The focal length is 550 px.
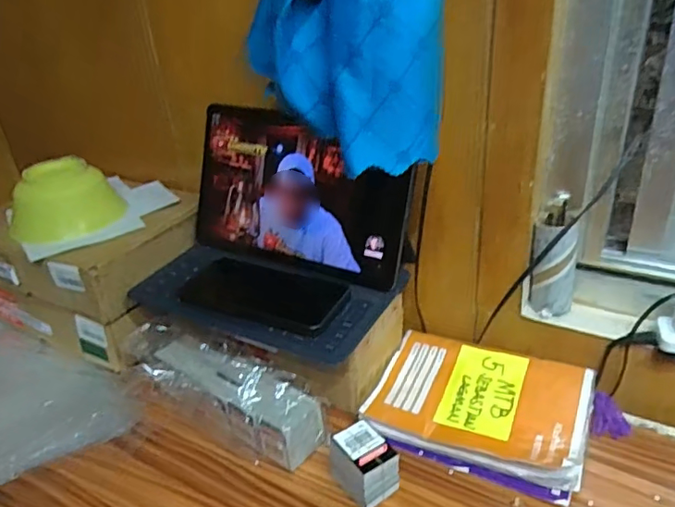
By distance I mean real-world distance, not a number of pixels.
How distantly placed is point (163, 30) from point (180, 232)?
24.5 centimetres

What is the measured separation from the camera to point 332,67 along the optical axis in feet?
1.395

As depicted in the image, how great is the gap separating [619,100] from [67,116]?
0.991 meters

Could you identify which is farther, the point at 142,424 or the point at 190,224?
the point at 190,224

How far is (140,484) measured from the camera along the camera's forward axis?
52.2 cm

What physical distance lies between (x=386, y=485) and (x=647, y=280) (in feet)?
1.117

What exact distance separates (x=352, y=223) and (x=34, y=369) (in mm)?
419

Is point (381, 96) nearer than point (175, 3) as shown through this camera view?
Yes

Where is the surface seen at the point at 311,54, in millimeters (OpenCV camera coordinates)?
(-21, -158, 439)

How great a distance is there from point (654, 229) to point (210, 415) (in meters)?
0.487

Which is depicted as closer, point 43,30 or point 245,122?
point 245,122

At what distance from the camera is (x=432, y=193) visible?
0.577m

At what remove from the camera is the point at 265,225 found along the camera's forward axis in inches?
25.01

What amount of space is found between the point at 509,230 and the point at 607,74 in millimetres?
165

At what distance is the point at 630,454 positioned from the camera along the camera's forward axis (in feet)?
1.665

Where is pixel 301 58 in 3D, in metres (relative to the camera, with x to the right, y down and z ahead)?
(-0.028, -0.155, 0.440)

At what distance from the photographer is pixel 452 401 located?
0.563 metres

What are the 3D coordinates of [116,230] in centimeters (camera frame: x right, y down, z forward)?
(-26.0, -2.7, 65.0)

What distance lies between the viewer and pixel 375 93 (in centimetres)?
41.3

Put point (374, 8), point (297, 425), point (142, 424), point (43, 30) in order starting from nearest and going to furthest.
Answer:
point (374, 8), point (297, 425), point (142, 424), point (43, 30)

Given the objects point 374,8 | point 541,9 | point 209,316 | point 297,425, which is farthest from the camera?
point 209,316

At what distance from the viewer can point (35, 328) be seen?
0.714 m

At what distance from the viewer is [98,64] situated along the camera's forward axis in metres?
1.098
